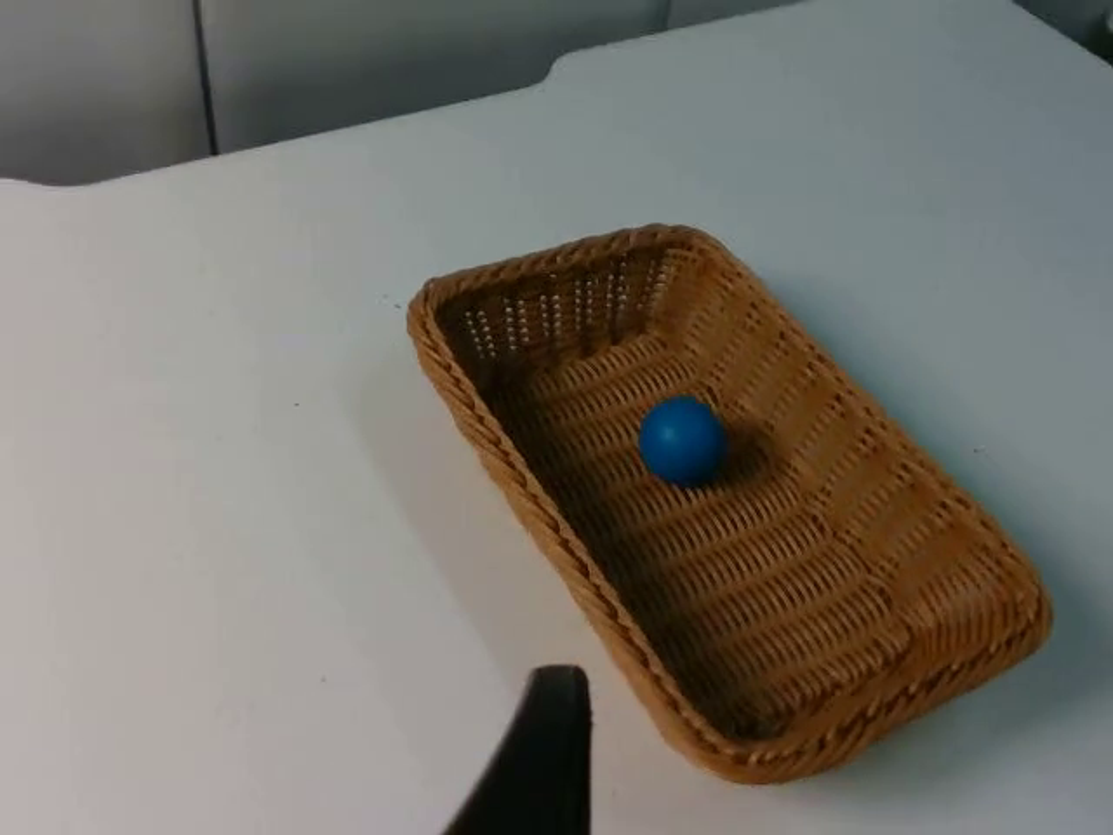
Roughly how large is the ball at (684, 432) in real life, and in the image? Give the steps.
True size ~ 4.6 cm
Edge pixels: (684, 395), (684, 487)
Size in pixels = 487 - 395 = 92 px
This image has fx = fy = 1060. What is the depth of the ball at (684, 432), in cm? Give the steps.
Distance = focal length * true size / size in pixels = 1060 * 4.6 / 92 = 53.0 cm
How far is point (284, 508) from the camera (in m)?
0.517
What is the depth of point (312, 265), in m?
0.634
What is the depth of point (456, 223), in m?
0.679
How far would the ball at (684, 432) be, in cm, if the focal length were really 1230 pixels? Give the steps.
Distance = focal length * true size / size in pixels = 1230 * 4.6 / 92 = 61.5 cm
